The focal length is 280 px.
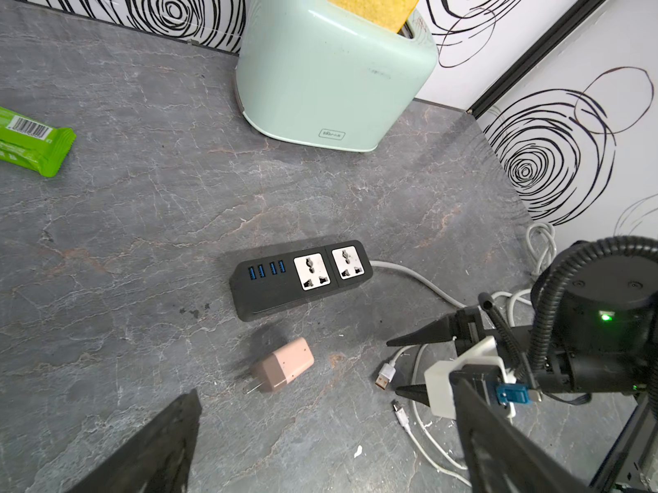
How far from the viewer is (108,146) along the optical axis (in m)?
0.277

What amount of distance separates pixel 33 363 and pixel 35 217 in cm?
11.2

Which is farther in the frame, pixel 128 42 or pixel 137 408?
pixel 128 42

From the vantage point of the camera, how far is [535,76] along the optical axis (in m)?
0.700

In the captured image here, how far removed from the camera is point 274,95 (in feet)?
1.040

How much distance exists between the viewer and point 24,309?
20.1cm

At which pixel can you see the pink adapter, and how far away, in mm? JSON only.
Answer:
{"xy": [286, 365], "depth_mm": 232}

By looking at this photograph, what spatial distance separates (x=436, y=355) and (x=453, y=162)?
0.411m

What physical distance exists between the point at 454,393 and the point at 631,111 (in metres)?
0.802

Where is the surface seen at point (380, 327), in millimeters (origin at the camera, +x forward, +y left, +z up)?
(344, -64, -94)

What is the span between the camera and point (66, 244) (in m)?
0.229

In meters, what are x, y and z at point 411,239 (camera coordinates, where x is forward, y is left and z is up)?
(0.438, -0.130, 0.010)

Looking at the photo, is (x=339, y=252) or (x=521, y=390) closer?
(x=521, y=390)

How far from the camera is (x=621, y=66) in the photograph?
580 millimetres

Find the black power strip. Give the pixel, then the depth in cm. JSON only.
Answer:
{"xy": [300, 278], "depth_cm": 28.4}

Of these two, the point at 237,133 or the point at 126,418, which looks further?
the point at 237,133

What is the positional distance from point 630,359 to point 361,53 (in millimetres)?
349

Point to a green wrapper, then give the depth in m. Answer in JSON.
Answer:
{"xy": [1, 129], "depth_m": 0.226}

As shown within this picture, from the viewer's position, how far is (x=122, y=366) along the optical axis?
0.214 meters

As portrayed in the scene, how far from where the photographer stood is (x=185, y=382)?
229mm
